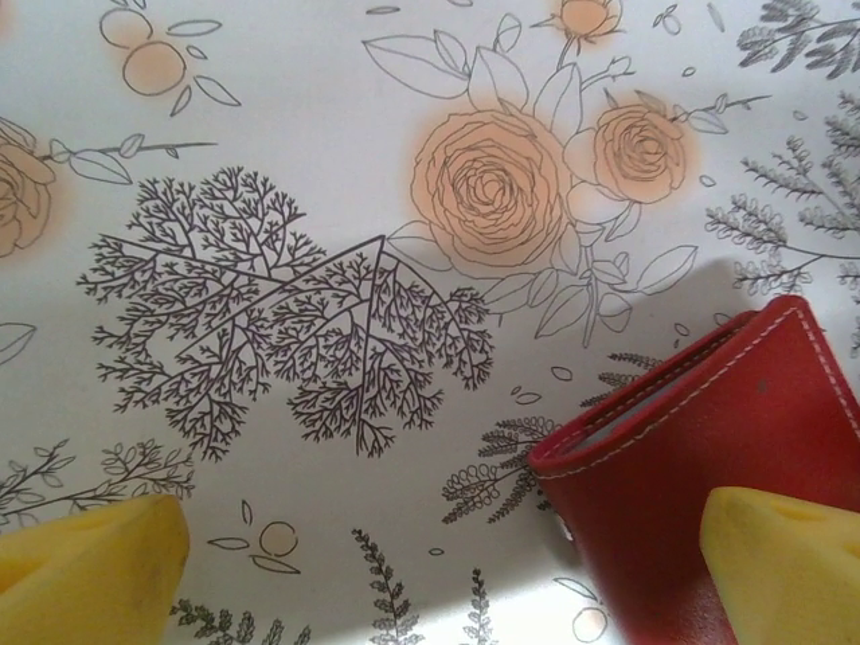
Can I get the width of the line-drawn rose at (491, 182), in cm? 3.8 centimetres.
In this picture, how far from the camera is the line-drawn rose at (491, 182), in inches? 4.9 inches.
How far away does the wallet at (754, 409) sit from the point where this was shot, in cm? 10.8 centimetres.
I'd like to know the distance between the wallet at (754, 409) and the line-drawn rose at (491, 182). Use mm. 76 millimetres.
